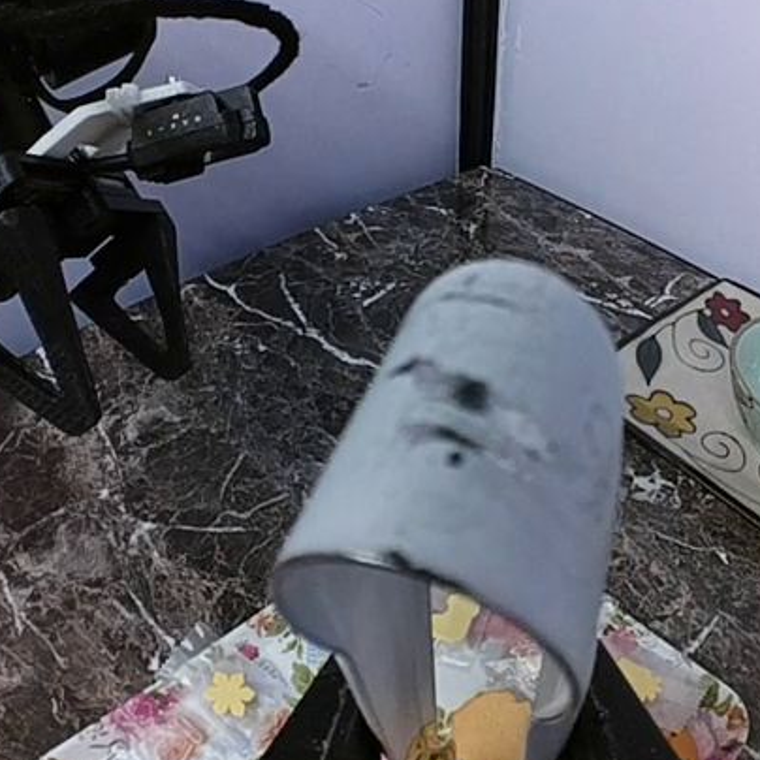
**Question:** Where is the floral tray @ (204,723) vertically relative to where my hand is pointing, in the wrist camera image?
**Answer:** down: 17.7 centimeters

**Question:** How far does the hand have to reach forward to get level with the floral tray @ (204,723)?
**Answer:** 8.1 centimeters

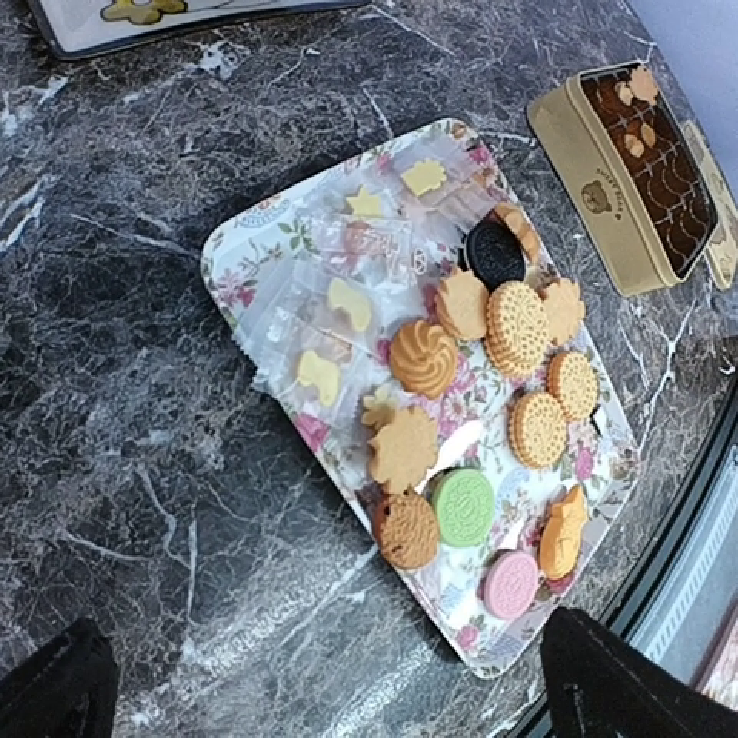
**Question:** Where is the floral tray @ (268,234) vertically relative to where my hand is pointing, in the wrist camera image?
**Answer:** up: 4.7 centimeters

**Question:** How far does the hand have to reach forward to get level with the floral tray @ (268,234)?
**Answer:** 18.5 centimeters

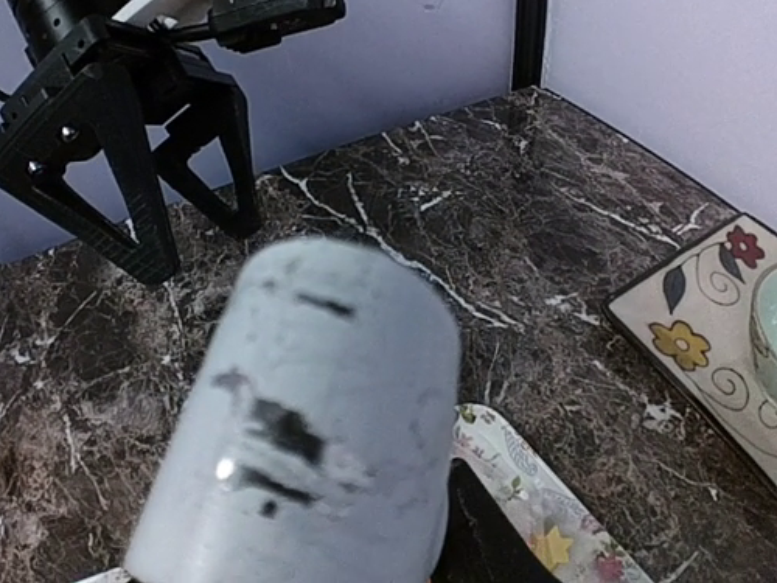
**Question:** How far does the hand have to reach forward to get level with the floral tray @ (687,311)?
**Answer:** 20.7 centimeters

